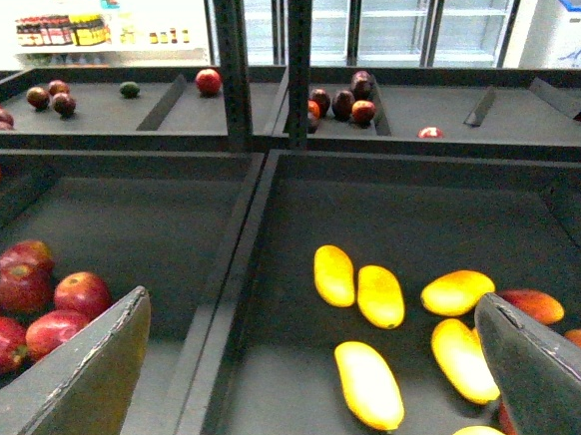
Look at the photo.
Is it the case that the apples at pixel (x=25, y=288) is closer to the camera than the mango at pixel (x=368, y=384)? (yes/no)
no
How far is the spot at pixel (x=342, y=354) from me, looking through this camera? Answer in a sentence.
Relative to the camera, the spot at pixel (x=342, y=354) sits at a depth of 508 millimeters.
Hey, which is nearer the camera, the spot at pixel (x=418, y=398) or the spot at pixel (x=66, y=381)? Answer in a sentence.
Comparing the spot at pixel (x=418, y=398) with the spot at pixel (x=66, y=381), the nearer to the camera is the spot at pixel (x=66, y=381).
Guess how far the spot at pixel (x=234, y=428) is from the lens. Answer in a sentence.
From the viewpoint of this photo, the spot at pixel (x=234, y=428) is 473 millimeters away.
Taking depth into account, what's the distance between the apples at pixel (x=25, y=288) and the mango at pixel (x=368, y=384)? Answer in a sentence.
The direct distance between the apples at pixel (x=25, y=288) and the mango at pixel (x=368, y=384) works out to 514 millimeters.
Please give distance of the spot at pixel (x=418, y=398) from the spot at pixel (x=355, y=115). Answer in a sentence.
From the spot at pixel (x=418, y=398) to the spot at pixel (x=355, y=115) it is 847 millimeters.
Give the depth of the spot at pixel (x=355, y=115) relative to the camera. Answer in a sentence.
The photo places the spot at pixel (x=355, y=115) at a depth of 1159 millimeters.
